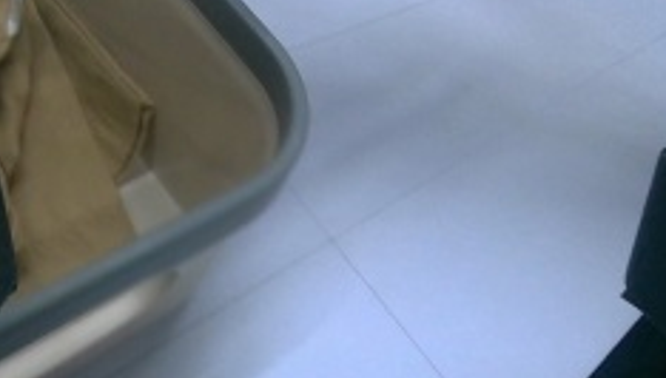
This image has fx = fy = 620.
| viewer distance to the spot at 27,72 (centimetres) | 21.5 |
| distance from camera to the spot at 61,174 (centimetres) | 20.4 |
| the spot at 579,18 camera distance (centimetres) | 42.9 |
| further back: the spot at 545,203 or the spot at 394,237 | spot at 545,203 |
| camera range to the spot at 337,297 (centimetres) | 23.3 |
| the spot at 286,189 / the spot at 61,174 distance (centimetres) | 8.8 |
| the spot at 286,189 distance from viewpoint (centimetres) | 25.3 |
